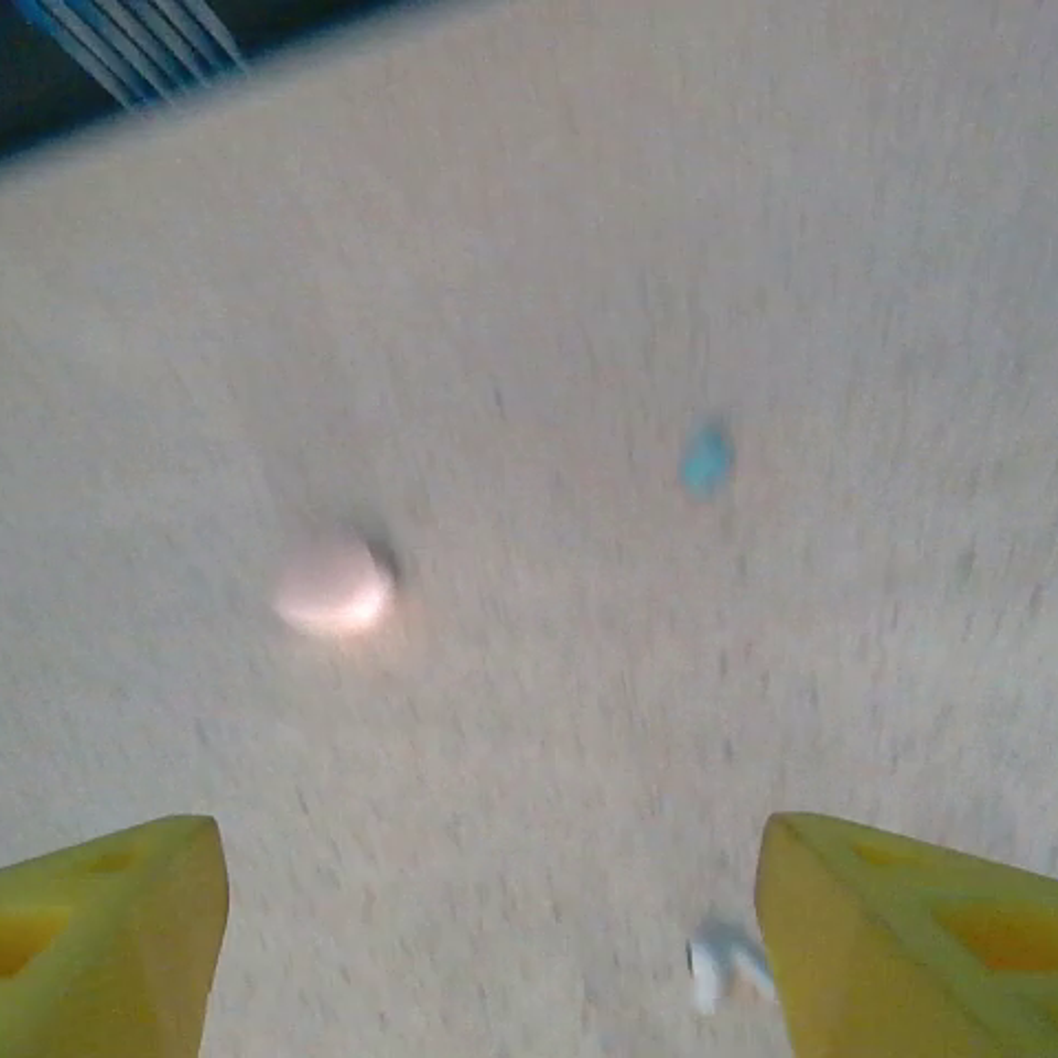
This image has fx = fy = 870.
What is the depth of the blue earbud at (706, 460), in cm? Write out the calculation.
Actual size ≈ 3.0 cm
Edges: (706, 424), (706, 497)
Size in pixels = 497 - 424 = 73 px
Distance = focal length · actual size / size in pixels = 870 · 3.0 / 73 = 35.8 cm
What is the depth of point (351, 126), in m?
0.503
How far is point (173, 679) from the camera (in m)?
0.443
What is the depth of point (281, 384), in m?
0.467
